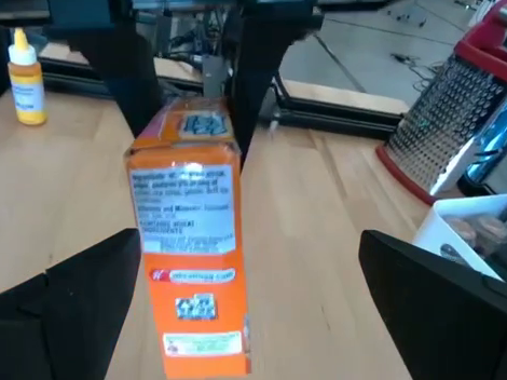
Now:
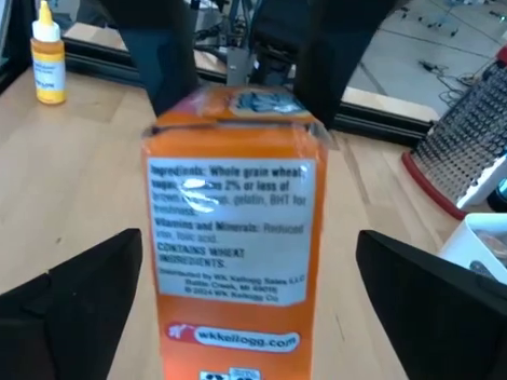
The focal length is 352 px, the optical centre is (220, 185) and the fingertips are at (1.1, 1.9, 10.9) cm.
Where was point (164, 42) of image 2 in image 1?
[134, 79]
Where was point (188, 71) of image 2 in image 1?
[154, 99]
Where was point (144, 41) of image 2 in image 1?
[116, 79]
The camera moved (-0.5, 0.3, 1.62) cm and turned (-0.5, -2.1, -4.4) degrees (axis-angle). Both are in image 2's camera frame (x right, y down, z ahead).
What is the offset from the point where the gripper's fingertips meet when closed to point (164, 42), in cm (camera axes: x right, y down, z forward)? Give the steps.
Match in image 1: (134, 79)
Lens distortion: small
Corrected for the turn = (134, 79) rotated by (0.5, 2.1, 4.4) degrees = (156, 71)
Shift in y = 71 - 42 = 29 px
Pixels from centre = 71 - 185 = -114 px
Depth = (focal length · move down - pixels from centre · move ahead) / shift = (352 · 0.3 - (-114) · 1.62) / 29 = (105.6 - (-184.68)) / 29 = 290.28 / 29 = 10.0 cm
Right of the camera = (x - centre x) · depth / focal length = (164 - 220) · 10.0 / 352 = -1.6 cm
Down from the camera = (y - centre y) · depth / focal length = (42 - 185) · 10.0 / 352 = -4.1 cm
From the fingertips = (right, down, depth) - fingertips = (-1.6, -4.1, 10.0) - (1.1, 1.9, 10.9) = (-2.7, -6.0, -0.9) cm
Between the fingers? no
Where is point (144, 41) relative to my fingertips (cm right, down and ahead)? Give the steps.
Match in image 1: (116, 79)
Lens distortion: small
Corrected for the turn = (116, 79) rotated by (0.5, 2.1, 4.4) degrees = (138, 70)
Shift in y = 70 - 41 = 29 px
Pixels from centre = 70 - 185 = -115 px
Depth = (focal length · move down - pixels from centre · move ahead) / shift = (352 · 0.3 - (-115) · 1.62) / 29 = (105.6 - (-186.3)) / 29 = 291.9 / 29 = 10.1 cm
Right of the camera = (x - centre x) · depth / focal length = (144 - 220) · 10.1 / 352 = -2.2 cm
Down from the camera = (y - centre y) · depth / focal length = (41 - 185) · 10.1 / 352 = -4.1 cm
From the fingertips = (right, down, depth) - fingertips = (-2.2, -4.1, 10.1) - (1.1, 1.9, 10.9) = (-3.3, -6.0, -0.8) cm
Between the fingers? no
